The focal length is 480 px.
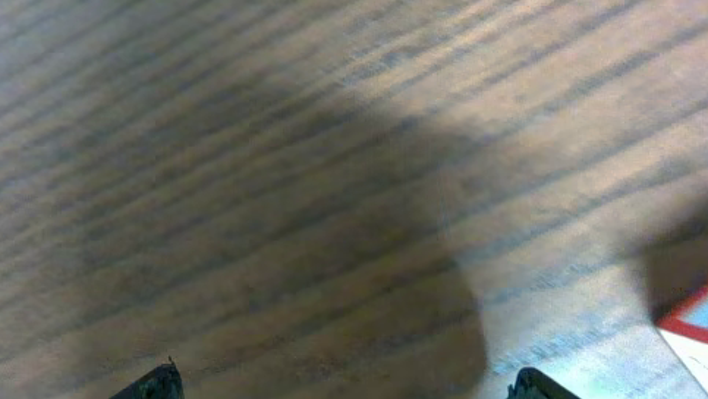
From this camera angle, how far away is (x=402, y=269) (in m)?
0.111

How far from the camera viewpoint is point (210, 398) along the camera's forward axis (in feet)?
0.361

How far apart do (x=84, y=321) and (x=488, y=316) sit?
0.097m

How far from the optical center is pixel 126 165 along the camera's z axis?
0.114m

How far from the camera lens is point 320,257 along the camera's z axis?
0.112 meters

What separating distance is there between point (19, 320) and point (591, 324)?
13.6 cm

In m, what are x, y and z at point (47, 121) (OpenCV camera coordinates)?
(-0.075, -0.019, 0.116)

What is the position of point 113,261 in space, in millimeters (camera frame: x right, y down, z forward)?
(-58, 15, 113)

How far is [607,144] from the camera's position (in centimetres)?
11.2

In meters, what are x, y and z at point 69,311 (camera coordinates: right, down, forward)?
(-0.069, 0.027, 0.112)

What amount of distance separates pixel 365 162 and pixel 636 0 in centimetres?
7.4

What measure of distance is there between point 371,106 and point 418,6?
0.026m

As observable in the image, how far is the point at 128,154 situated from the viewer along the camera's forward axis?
0.114m

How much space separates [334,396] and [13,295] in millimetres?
82

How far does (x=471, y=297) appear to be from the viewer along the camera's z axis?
11.0cm

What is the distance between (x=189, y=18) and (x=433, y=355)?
0.326ft

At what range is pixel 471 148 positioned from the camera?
113 mm

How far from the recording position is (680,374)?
0.107m
